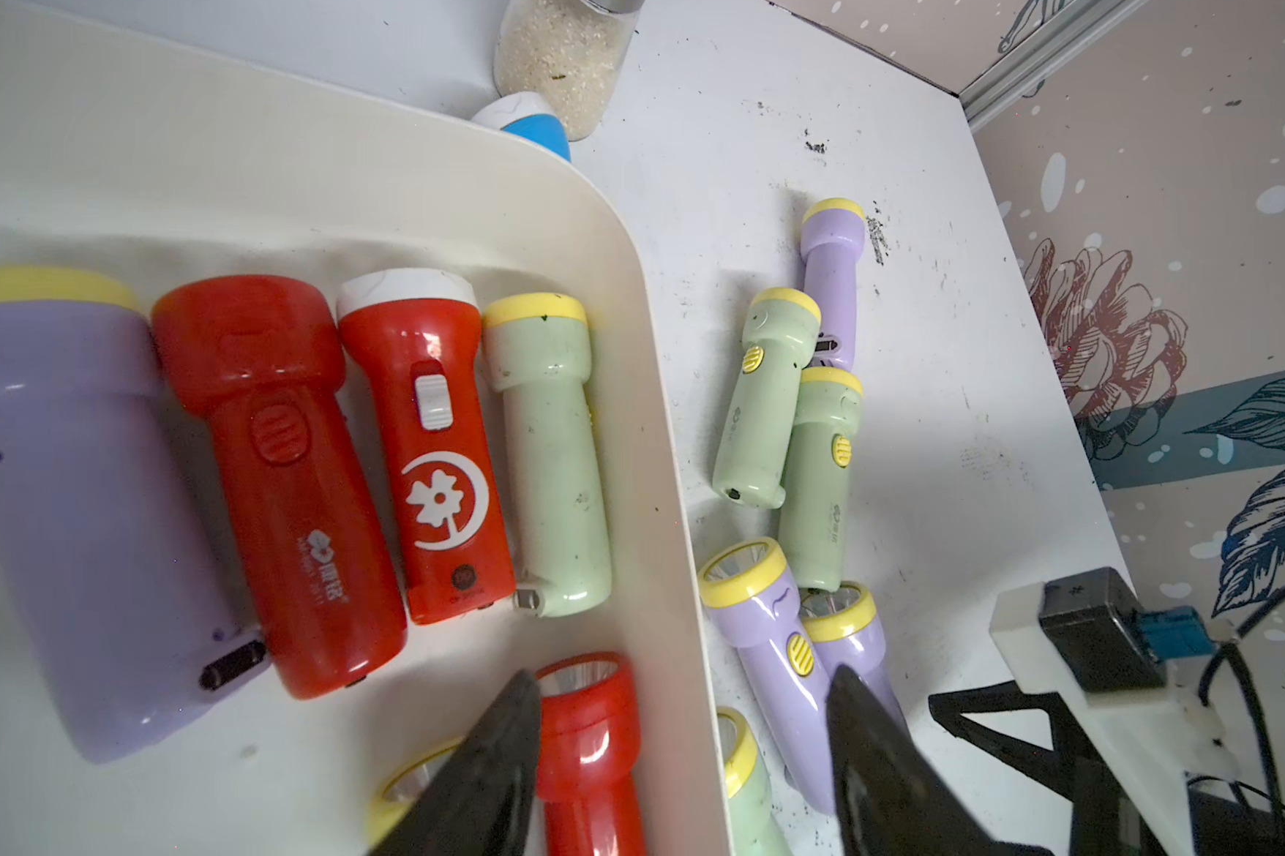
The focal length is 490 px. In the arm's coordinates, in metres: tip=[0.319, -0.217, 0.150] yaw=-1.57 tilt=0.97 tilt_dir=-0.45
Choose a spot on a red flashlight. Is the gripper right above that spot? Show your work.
Red flashlight: at (247, 336)
Going straight down, the gripper lands at: (507, 647)
Gap right in the picture ≈ -0.097 m
Gap up in the picture ≈ 0.085 m
Picture right, in the arm's axes = (cos(yaw), sin(yaw)) = (cos(-1.57), sin(-1.57)) = (0.001, -1.000)
Picture up, in the arm's axes = (-sin(yaw), cos(yaw)) = (1.000, 0.001)
Move = gap right × picture right + gap up × picture up = -0.097 × (0.001, -1.000) + 0.085 × (1.000, 0.001) = (0.085, 0.097) m
Goal = tip + move = (0.319, -0.217) + (0.085, 0.097) = (0.404, -0.120) m
Length of the move = √(0.085² + 0.097²) = 0.129 m
Lined up (within 0.02 m)? 0.129 ≥ 0.02, so no
